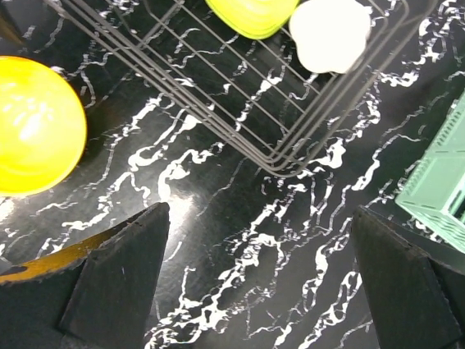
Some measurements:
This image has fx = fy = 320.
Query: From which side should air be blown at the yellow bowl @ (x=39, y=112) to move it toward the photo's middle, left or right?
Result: Left
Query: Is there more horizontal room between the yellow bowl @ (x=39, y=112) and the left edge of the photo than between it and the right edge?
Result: No
